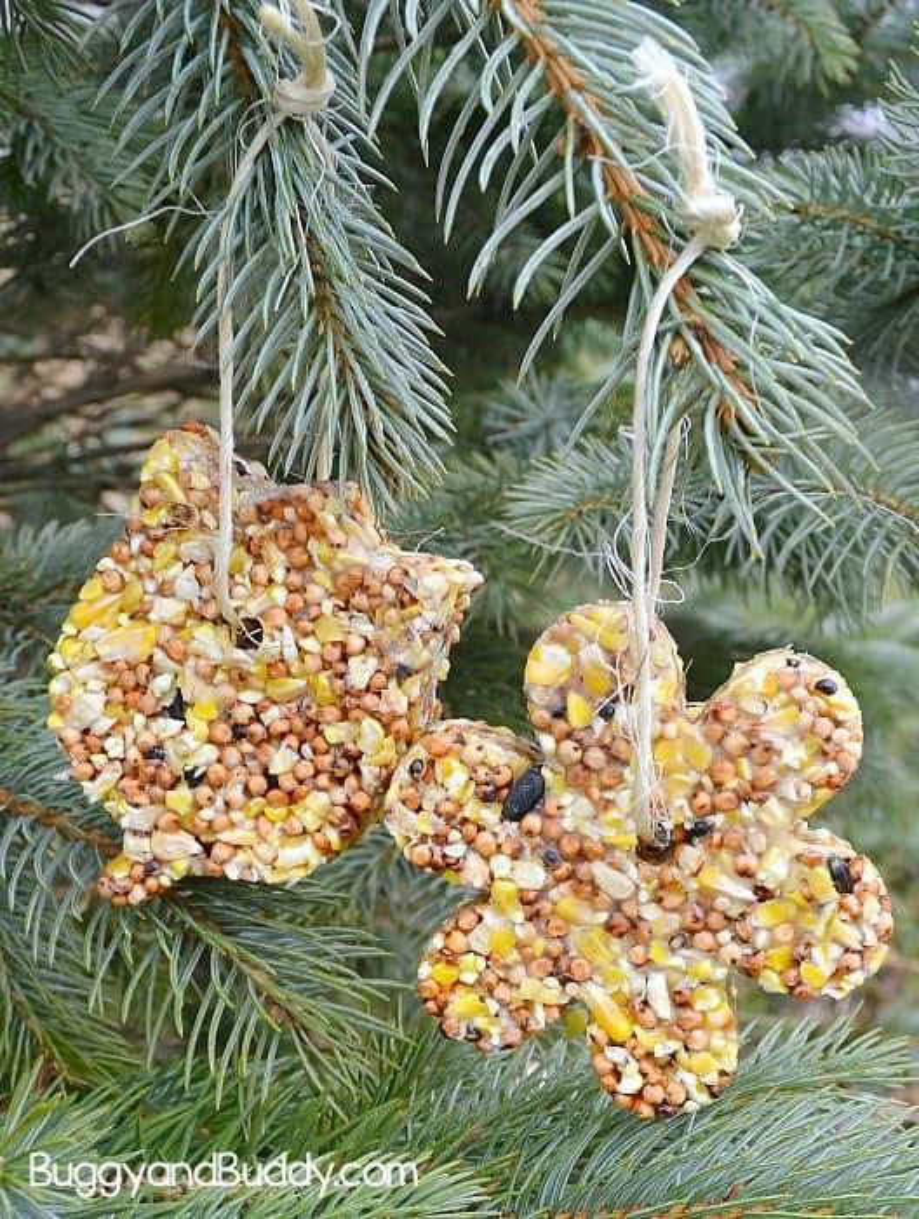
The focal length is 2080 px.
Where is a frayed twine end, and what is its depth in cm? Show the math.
Location: (688, 147)
Edges: (648, 39), (724, 248)
Span in pixels = √((724 - 648)² + (248 - 39)²) = 222 px
True span ≈ 3.5 cm
Depth = focal length × true span / span in pixels = 2080 × 3.5 / 222 = 32.8 cm
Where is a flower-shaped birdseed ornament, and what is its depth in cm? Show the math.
Location: (630, 888)
Edges: (432, 941), (850, 777)
Span in pixels = √((850 - 432)² + (941 - 777)²) = 449 px
True span ≈ 8.2 cm
Depth = focal length × true span / span in pixels = 2080 × 8.2 / 449 = 38.0 cm
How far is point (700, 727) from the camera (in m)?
0.375
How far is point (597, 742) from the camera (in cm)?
37.6
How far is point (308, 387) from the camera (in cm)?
38.9
